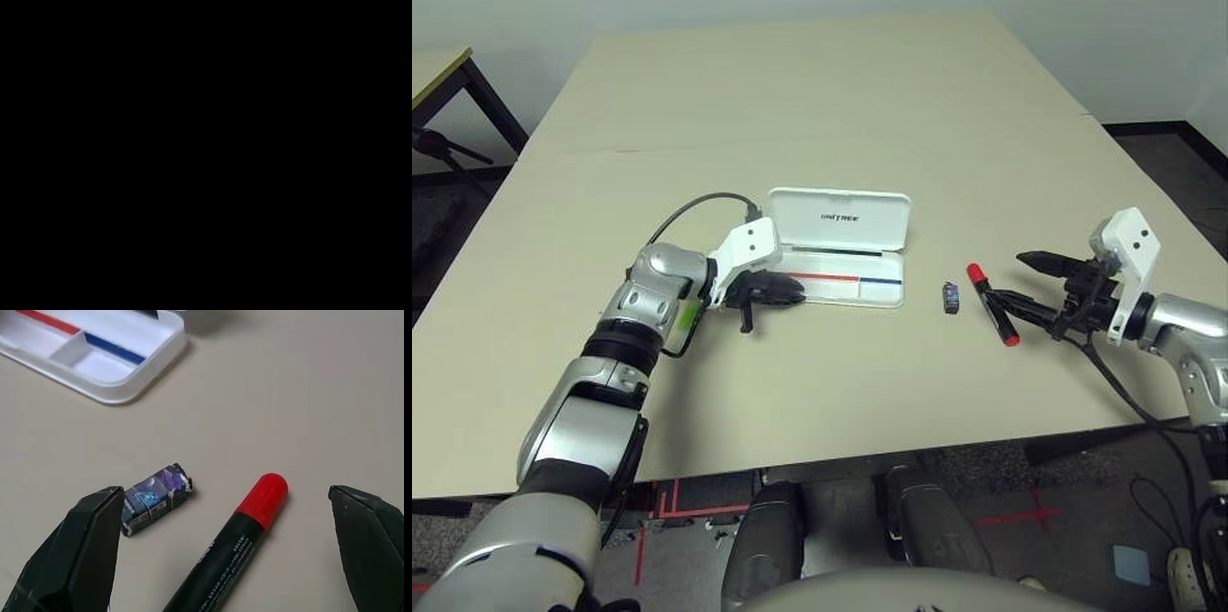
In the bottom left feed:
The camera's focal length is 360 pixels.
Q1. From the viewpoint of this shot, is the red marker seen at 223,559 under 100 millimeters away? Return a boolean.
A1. False

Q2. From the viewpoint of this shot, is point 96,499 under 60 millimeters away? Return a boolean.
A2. False

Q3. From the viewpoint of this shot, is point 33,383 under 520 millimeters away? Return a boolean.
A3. True

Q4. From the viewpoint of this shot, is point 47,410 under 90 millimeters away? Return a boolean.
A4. False

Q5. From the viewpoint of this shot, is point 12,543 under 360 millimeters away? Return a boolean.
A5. True

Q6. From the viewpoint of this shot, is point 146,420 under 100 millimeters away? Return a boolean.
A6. False

